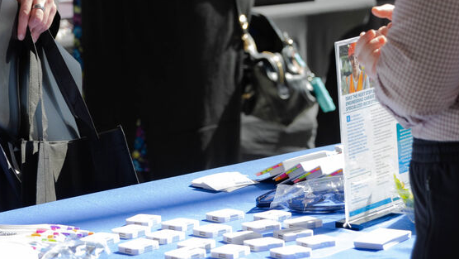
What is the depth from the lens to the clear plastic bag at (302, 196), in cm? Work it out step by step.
Edges: (270, 204), (344, 199)
Actual span across the line of sight ≈ 12.7 cm
Apparent span = √((344 − 270)² + (204 − 199)²) = 74 px
Focal length ≈ 2010 px
Distance from the camera = focal length × actual span / apparent span = 2010 × 12.7 / 74 = 345.0 cm
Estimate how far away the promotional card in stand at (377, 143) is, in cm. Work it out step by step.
Edges: (355, 38), (364, 224)
Actual span across the line of sight ≈ 31.1 cm
Apparent span = √((364 − 355)² + (224 − 38)²) = 186 px
Distance from the camera = focal length × actual span / apparent span = 2010 × 31.1 / 186 = 336.1 cm
